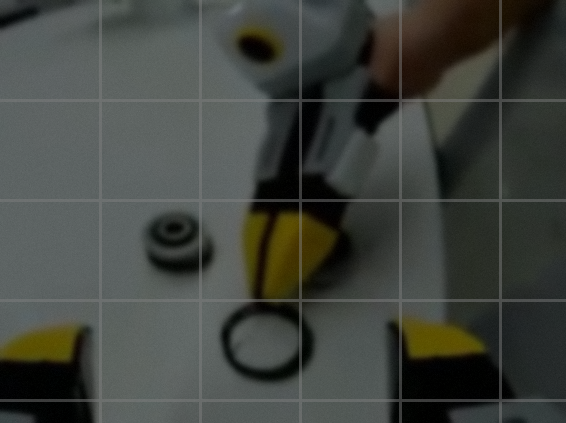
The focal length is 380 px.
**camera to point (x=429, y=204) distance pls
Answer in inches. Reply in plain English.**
Close to 11.6 inches.

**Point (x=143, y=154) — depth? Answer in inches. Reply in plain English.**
About 13.1 inches from the camera.

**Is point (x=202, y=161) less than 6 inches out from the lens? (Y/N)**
N

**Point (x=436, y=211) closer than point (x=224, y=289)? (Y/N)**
N

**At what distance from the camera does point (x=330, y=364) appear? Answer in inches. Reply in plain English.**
The camera is 7.4 inches from point (x=330, y=364).

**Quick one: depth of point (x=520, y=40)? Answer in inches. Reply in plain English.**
It's about 10.9 inches away.

